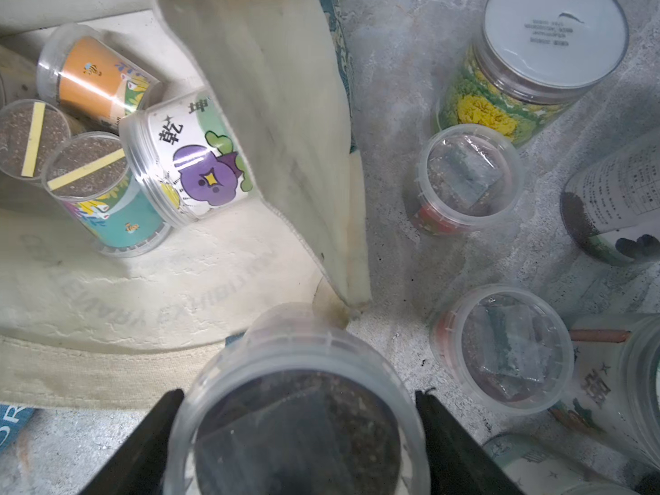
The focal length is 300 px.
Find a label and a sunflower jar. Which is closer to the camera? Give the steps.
Label: at (103, 84), depth ≈ 22.0 cm
Sunflower jar: at (550, 43), depth ≈ 19.3 cm
Depths: 19.3 < 22.0
Closer to the camera: sunflower jar
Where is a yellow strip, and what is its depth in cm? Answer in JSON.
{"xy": [112, 157], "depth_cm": 19.4}
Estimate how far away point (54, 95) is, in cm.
22.1
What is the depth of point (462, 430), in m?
0.072
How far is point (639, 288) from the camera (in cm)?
25.0
